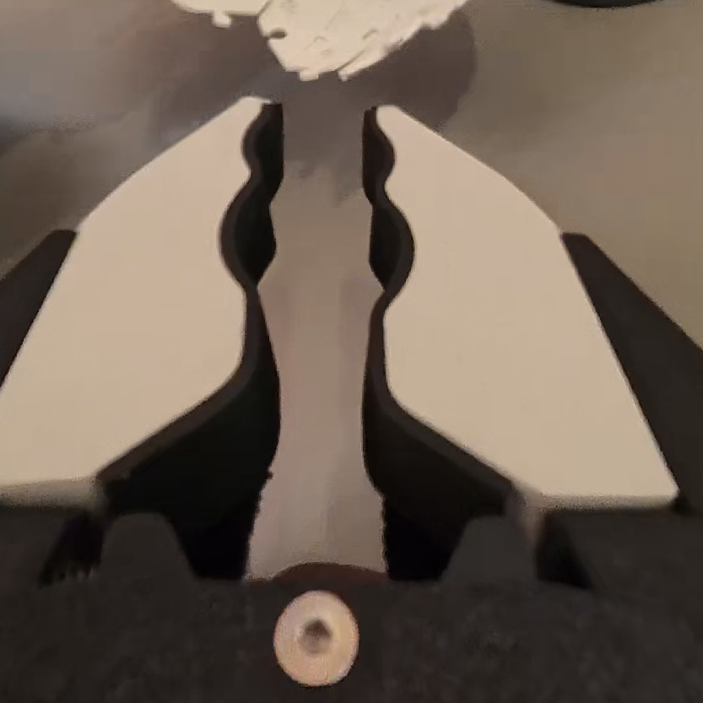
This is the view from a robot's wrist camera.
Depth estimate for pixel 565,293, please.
Approx. 0.086 m.
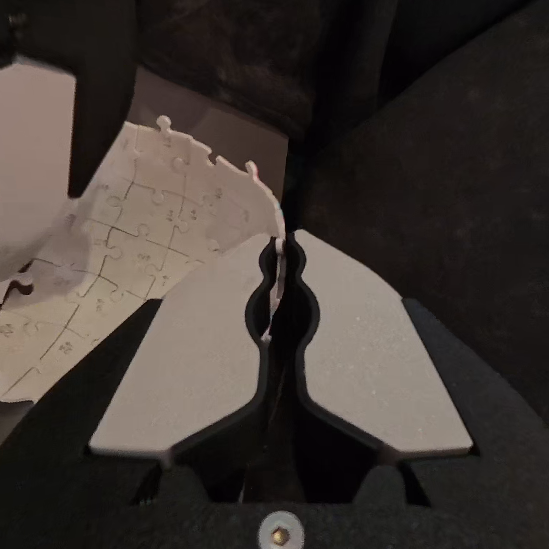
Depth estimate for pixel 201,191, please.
Approx. 0.172 m.
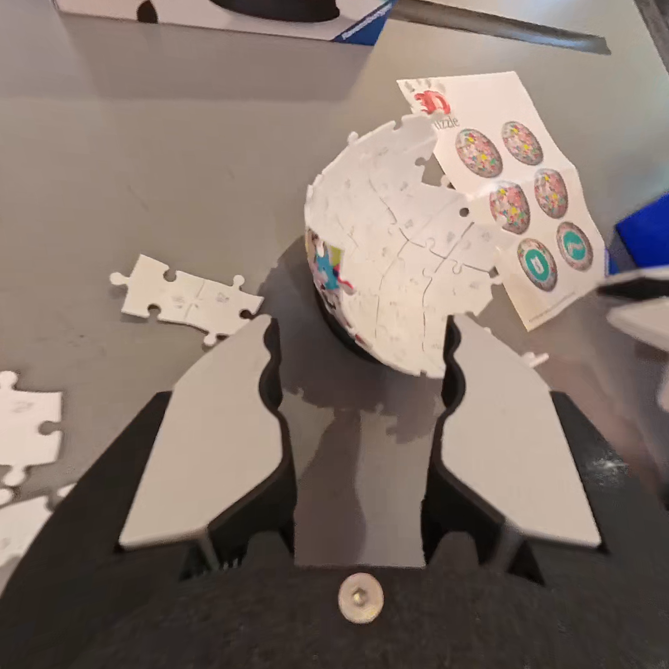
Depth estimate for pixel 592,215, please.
Approx. 0.324 m.
